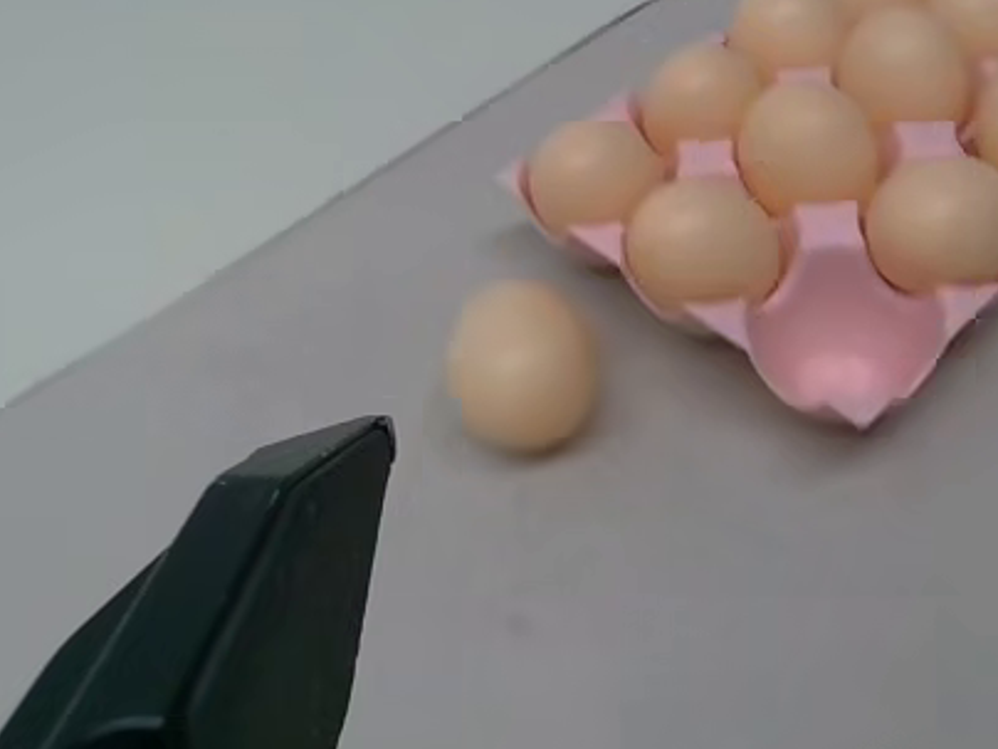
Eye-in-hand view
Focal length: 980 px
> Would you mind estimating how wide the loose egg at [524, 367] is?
4.0 cm
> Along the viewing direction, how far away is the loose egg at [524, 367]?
23.6 cm
